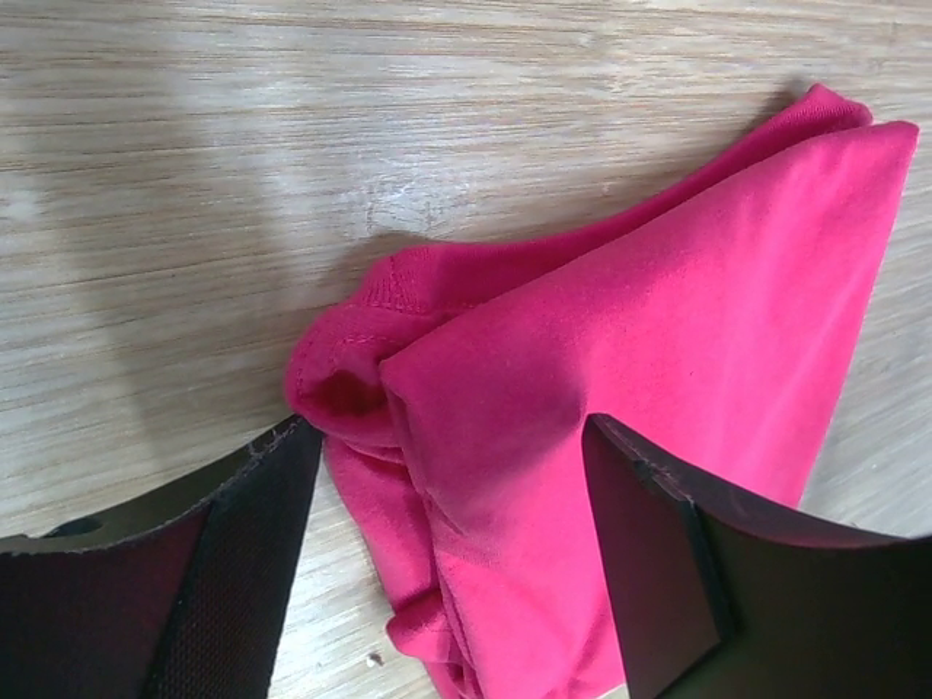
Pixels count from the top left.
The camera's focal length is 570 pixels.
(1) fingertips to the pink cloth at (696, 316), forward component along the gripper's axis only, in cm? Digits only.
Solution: 3.4
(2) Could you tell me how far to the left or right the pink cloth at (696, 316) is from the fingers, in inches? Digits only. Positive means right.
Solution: 2.8
